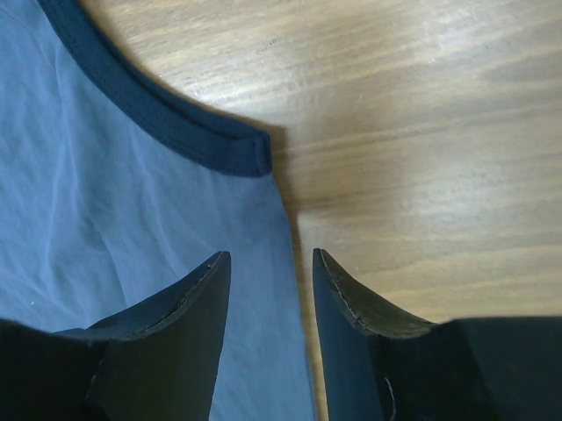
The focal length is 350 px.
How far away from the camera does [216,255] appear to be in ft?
0.448

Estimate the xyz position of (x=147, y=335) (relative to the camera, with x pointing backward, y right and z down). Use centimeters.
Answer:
(-6.0, -2.4, 2.1)

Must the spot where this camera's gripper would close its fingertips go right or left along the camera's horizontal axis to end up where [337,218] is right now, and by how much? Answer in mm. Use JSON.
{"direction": "right", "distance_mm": 32}

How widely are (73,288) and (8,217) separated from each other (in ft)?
0.199

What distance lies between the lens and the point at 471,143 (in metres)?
0.145

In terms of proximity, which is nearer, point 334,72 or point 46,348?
point 46,348

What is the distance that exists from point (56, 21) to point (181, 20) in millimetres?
64

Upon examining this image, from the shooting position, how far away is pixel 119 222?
0.661ft

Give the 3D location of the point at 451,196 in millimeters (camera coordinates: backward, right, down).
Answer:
(-155, 76, -8)

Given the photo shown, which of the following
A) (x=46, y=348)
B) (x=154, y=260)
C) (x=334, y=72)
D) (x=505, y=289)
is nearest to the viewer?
(x=46, y=348)

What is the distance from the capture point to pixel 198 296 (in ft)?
0.306

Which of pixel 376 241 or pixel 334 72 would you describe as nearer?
pixel 334 72

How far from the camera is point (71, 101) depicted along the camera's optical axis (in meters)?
0.177

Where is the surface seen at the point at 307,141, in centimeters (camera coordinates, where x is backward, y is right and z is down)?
(-16.0, 1.2, -3.3)

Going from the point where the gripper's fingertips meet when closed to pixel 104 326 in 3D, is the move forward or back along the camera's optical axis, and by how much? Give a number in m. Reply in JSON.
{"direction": "back", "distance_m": 0.079}

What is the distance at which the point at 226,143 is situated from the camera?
16.7 cm

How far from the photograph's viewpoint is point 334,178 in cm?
16.4

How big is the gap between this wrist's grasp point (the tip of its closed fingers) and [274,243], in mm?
36

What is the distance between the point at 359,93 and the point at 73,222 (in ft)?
0.591

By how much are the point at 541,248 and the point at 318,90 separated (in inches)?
4.86

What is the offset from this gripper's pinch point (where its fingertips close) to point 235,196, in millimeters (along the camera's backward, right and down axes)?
(-29, -19, -28)

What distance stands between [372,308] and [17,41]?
8.15 inches

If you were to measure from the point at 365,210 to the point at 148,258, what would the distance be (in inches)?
5.11

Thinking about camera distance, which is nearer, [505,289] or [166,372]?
[166,372]

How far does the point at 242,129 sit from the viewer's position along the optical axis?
0.164 m

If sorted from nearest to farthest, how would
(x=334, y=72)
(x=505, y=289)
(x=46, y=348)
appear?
(x=46, y=348) < (x=334, y=72) < (x=505, y=289)

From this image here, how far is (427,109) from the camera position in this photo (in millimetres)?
144
